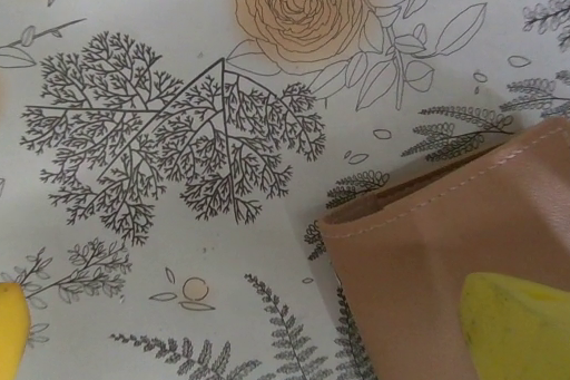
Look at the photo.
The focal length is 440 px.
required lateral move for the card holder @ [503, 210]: right
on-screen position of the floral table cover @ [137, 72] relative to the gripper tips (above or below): above
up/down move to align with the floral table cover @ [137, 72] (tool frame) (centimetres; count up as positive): 3.5
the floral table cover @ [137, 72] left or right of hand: left
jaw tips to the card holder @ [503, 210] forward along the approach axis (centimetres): 2.3
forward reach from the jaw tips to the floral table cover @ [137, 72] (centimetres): 5.0
